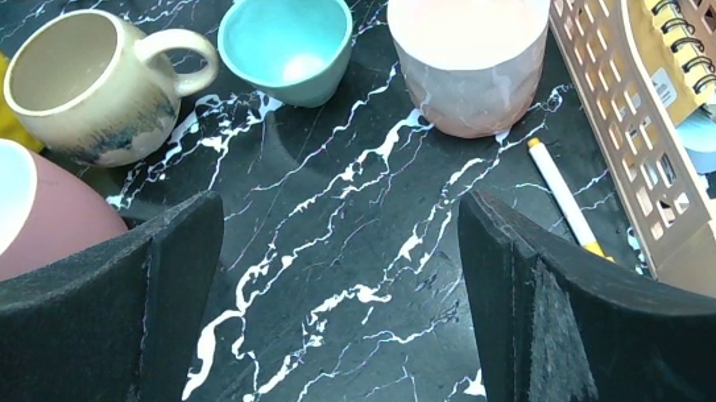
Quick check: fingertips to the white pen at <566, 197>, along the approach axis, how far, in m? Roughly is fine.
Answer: 0.08
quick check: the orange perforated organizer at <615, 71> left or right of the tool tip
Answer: right
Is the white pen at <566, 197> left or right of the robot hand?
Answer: right
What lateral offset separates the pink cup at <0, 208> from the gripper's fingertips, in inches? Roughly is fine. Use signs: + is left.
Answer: +8
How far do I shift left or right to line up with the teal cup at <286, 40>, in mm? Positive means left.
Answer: +49
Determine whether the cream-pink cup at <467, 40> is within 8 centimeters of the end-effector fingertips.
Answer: No
